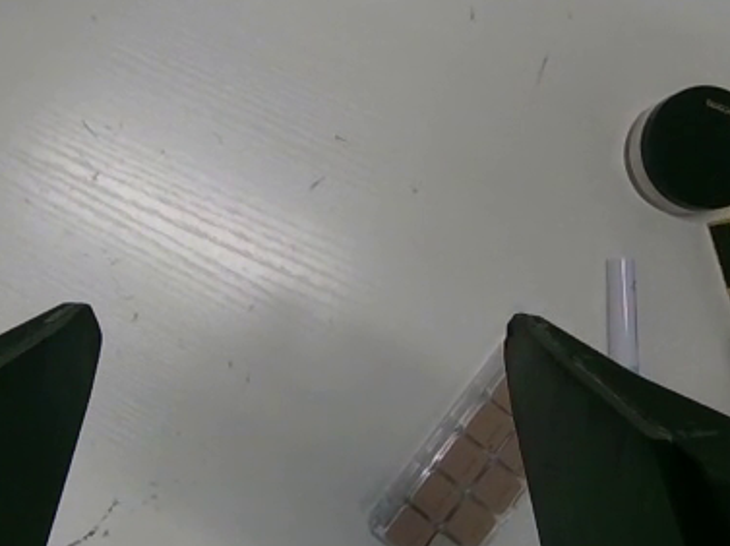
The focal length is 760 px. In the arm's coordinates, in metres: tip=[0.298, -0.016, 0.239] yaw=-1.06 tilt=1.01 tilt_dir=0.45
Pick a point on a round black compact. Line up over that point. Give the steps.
Round black compact: at (699, 150)
Where the gripper would land: (272, 331)
Gap right in the image ≈ 0.207 m
Gap up in the image ≈ 0.089 m
Image right, in the arm's axes = (cos(yaw), sin(yaw)) = (cos(-1.06), sin(-1.06)) = (0.489, -0.872)
Image up, in the arm's axes = (-sin(yaw), cos(yaw)) = (0.872, 0.489)
Move = gap right × image right + gap up × image up = 0.207 × (0.489, -0.872) + 0.089 × (0.872, 0.489) = (0.179, -0.137) m
Goal = tip + move = (0.298, -0.016) + (0.179, -0.137) = (0.477, -0.153) m
Length of the move = √(0.179² + (-0.137)²) = 0.225 m
Lined up before moving (within 0.02 m)? 0.225 ≥ 0.02, so no
